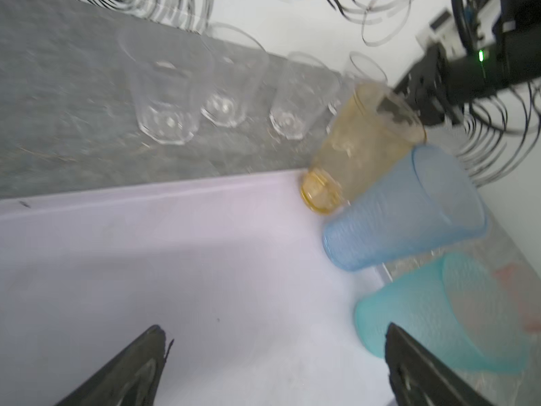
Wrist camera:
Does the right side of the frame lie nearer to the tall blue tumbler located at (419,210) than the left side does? yes
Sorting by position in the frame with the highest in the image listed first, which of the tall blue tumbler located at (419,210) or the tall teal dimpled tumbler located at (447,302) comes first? the tall blue tumbler
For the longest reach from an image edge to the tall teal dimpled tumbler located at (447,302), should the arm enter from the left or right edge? left
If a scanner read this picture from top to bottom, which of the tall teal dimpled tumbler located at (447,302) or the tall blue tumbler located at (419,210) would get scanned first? the tall blue tumbler
